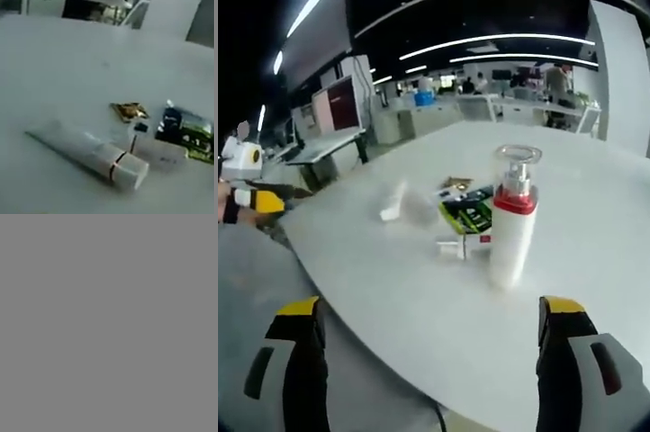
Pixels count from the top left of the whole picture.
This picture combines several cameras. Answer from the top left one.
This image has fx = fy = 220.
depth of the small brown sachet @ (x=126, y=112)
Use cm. Looks like 42.2 cm.
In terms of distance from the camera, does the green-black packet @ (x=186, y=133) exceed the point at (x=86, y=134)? Yes.
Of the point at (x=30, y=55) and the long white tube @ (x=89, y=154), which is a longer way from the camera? Farther: the point at (x=30, y=55)
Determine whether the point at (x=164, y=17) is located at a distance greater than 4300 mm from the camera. No.
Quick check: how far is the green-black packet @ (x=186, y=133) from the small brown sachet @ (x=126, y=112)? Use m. Just about 0.120 m.
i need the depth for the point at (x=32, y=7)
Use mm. The depth is 2125 mm.
